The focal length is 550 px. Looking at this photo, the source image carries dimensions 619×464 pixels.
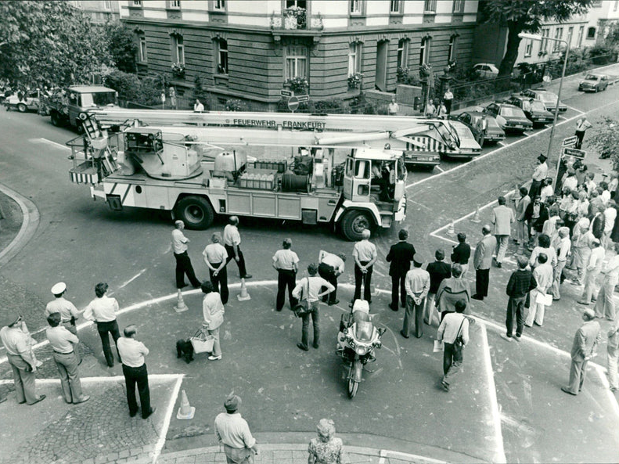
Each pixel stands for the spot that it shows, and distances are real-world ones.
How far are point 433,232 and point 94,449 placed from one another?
11.1m

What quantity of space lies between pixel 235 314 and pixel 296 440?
3982 mm

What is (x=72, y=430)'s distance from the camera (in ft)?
27.7

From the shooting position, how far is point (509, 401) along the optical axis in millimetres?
9249

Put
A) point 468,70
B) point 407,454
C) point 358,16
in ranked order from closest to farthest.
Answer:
point 407,454, point 358,16, point 468,70

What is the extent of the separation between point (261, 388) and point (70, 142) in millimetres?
10545

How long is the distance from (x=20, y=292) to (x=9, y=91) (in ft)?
20.4

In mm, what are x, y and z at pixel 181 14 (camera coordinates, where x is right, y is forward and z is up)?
(-7617, 32734, 12992)

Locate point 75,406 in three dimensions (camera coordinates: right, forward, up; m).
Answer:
(-3.83, 8.96, -2.85)

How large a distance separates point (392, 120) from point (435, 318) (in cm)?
640

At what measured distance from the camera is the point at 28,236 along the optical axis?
51.1 feet

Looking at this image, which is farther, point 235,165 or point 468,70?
point 468,70

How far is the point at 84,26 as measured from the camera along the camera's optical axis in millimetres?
19280

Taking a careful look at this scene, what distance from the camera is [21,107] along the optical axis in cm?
3142

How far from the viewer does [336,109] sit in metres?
29.6

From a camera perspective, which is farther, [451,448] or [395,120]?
[395,120]

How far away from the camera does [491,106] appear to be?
28677mm

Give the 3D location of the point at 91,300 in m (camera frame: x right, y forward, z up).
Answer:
(-4.89, 12.26, -1.52)

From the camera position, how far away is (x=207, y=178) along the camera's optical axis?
16.1 m

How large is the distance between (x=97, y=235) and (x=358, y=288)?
8.18m

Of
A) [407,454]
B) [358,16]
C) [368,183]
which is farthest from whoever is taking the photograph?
[358,16]

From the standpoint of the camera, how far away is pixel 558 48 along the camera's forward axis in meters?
51.2
